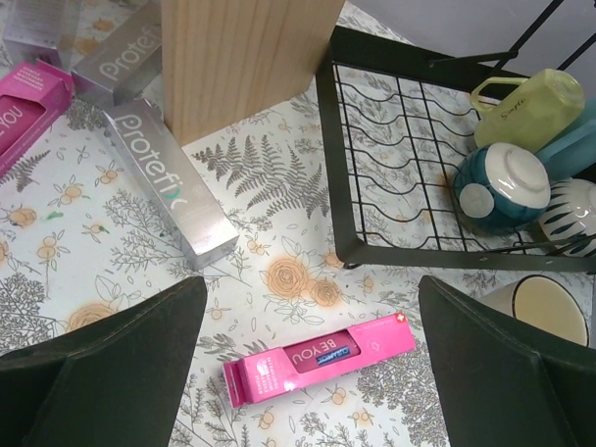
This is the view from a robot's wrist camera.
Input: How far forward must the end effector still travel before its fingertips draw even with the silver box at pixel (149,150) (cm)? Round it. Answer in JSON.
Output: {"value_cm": 20}
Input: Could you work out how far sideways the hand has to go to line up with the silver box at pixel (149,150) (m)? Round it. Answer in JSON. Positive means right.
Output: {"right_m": -0.15}
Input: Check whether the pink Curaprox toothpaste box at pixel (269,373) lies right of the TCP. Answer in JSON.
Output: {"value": false}
